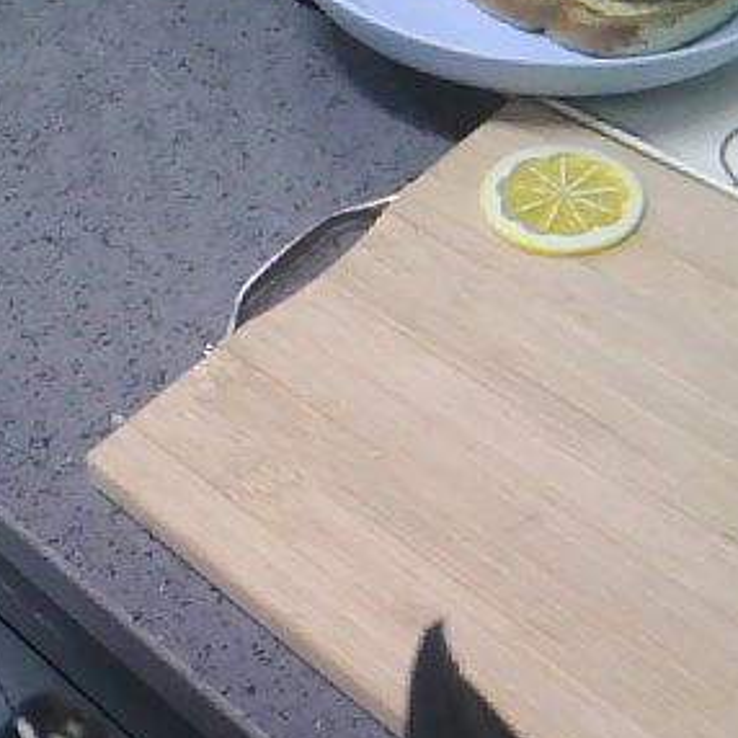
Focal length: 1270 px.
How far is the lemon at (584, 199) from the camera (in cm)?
45.5
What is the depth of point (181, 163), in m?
0.526
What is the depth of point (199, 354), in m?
0.463
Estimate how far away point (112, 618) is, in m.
0.403
